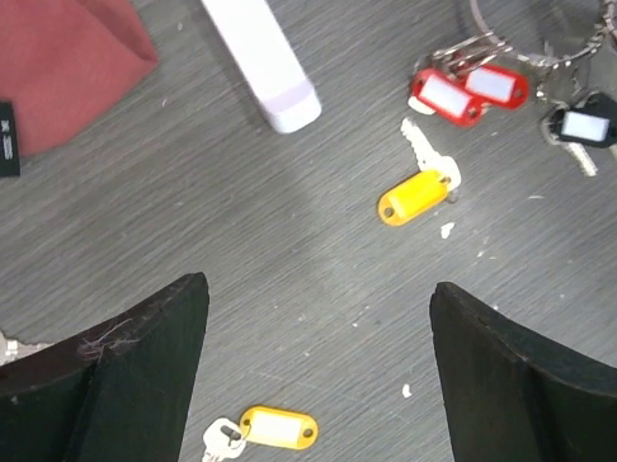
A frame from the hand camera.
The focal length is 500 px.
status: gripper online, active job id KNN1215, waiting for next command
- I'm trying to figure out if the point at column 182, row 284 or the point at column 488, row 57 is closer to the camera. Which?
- The point at column 182, row 284, it seems.
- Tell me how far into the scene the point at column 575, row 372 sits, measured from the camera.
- The camera is 7.7 centimetres from the point at column 575, row 372.
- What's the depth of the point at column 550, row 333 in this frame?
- It's 32.9 centimetres away.
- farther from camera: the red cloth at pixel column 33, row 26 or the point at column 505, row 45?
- I think the point at column 505, row 45.
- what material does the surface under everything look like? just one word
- wood
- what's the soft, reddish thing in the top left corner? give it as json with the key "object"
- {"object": "cloth"}
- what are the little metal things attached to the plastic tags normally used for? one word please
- unlocking
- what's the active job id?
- it's KNN1215
